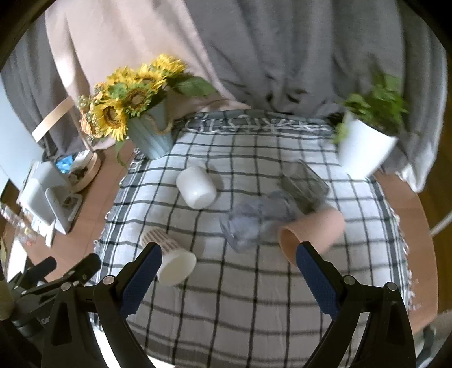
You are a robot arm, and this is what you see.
The width across the plain white cup at pixel column 196, row 188 works out to 7 centimeters.
Along the camera's viewing axis, the plain white cup at pixel column 196, row 188 is 31 centimeters out.
From the lens, the black-and-white checked cloth at pixel column 240, row 283 is about 26 centimeters away.
For the pinkish-tan cup at pixel column 311, row 229 versus the green leafy plant at pixel column 364, row 141, the deeper object is the green leafy plant.
